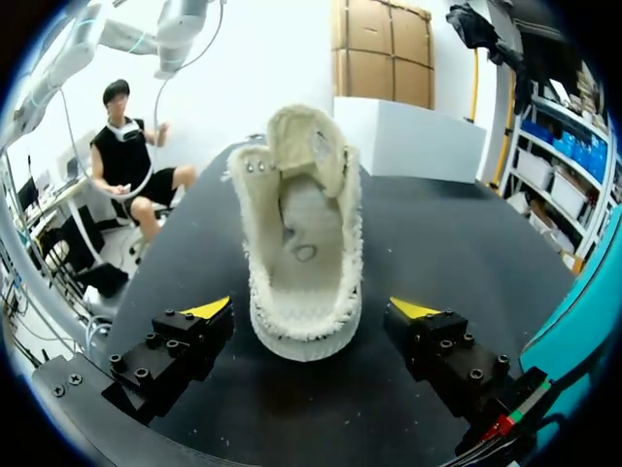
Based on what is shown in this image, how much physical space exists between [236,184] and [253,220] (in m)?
0.029

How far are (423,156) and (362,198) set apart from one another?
7.05 inches

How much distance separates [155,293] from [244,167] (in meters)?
0.146

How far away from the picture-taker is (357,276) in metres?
0.112

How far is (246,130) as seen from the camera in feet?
4.517

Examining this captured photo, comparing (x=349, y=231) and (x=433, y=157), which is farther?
(x=433, y=157)

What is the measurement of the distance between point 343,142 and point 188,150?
68.41 inches

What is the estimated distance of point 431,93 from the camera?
116.1 centimetres

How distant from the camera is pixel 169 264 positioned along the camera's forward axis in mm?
182

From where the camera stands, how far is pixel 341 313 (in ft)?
0.314

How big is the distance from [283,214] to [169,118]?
174.9 centimetres

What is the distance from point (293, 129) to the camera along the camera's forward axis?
16.4 centimetres

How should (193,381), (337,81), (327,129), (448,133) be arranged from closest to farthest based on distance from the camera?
(193,381) < (327,129) < (448,133) < (337,81)

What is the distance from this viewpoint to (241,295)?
157mm

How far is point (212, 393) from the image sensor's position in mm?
89

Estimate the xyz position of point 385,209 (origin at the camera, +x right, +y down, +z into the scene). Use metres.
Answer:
(0.100, -0.028, 0.265)

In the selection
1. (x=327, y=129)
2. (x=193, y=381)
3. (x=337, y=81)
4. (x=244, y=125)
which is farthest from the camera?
(x=244, y=125)

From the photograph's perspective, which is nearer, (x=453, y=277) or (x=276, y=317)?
(x=276, y=317)

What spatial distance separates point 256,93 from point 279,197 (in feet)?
4.731

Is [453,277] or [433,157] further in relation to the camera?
[433,157]

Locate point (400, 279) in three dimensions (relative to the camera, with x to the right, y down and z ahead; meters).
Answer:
(0.080, 0.044, 0.169)

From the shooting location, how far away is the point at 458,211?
26.8 centimetres

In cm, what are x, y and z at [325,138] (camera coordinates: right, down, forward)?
(1.2, -7.8, 16.3)
